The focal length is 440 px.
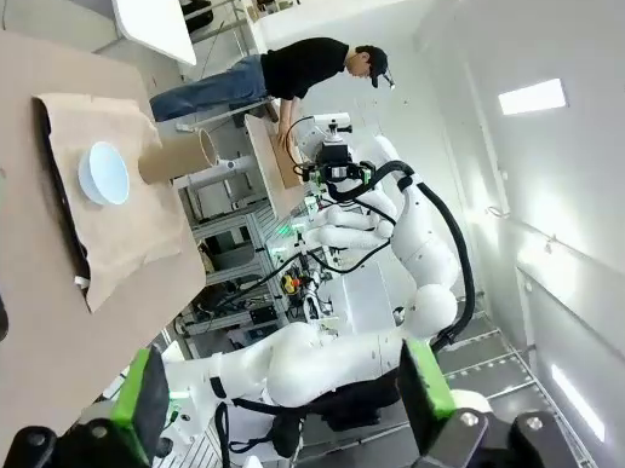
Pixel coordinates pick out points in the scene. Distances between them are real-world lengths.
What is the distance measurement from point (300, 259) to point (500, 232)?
8.114 ft

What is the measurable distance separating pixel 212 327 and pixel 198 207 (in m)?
1.238

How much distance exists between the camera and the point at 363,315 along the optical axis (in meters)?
2.648

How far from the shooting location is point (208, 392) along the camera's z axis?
0.945m

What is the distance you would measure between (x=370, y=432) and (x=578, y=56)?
384.2cm

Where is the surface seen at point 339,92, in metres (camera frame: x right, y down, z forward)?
(0.327, -1.700, 5.089)

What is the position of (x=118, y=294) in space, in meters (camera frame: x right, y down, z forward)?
(-0.342, 0.108, 0.719)

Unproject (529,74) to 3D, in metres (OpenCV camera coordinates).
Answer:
(1.468, -1.071, 2.585)

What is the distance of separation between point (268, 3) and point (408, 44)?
180.3 cm

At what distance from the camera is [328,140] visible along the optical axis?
96.4cm

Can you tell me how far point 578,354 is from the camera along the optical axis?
2.925 meters

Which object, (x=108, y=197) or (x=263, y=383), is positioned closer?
(x=108, y=197)

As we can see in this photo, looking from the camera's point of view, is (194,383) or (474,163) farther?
(474,163)

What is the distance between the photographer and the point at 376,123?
5192mm

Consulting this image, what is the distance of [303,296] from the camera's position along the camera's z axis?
2.731 m

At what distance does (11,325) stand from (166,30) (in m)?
1.158

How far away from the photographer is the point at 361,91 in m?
5.099

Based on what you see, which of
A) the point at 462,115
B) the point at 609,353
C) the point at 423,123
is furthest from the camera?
the point at 423,123

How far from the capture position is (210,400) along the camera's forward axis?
957 mm

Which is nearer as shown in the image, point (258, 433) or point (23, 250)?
point (23, 250)

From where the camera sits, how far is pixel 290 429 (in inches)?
91.79

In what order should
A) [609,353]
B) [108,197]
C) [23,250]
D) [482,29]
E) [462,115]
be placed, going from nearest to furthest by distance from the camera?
[23,250]
[108,197]
[609,353]
[482,29]
[462,115]

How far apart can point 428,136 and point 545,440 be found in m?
5.468
